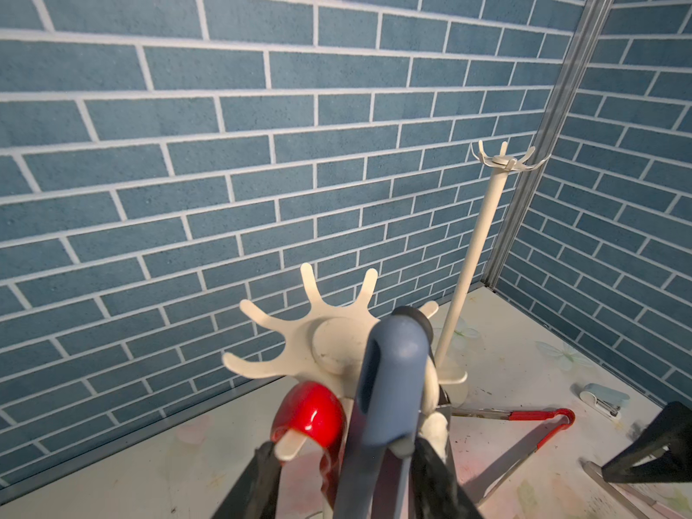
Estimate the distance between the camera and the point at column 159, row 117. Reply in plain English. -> Its depth is about 31.9 cm.
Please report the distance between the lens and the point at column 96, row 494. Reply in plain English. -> It's 39.3 cm away.
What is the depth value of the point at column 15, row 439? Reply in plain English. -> It's about 39.4 cm away.
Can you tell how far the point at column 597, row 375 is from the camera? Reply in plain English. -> Looks like 61.2 cm.
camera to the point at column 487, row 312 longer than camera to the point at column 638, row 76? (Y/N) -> Y
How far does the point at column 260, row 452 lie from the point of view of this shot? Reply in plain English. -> It's about 8.2 cm away.
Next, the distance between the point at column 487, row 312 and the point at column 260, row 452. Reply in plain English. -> 78.0 cm
